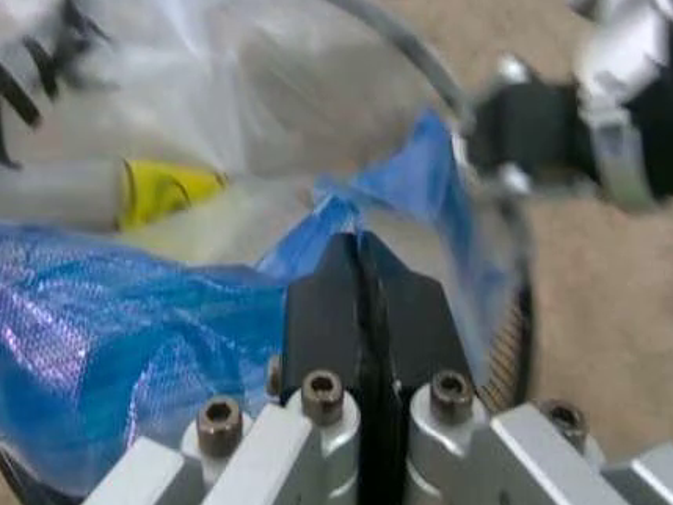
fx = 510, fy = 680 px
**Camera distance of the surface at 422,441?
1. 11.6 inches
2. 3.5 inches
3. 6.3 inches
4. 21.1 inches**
2

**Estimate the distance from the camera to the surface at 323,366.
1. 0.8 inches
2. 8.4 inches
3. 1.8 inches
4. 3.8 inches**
4

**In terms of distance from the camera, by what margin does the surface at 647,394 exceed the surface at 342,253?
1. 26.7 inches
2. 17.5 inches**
2

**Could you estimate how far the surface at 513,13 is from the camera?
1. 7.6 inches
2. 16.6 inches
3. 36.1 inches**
3

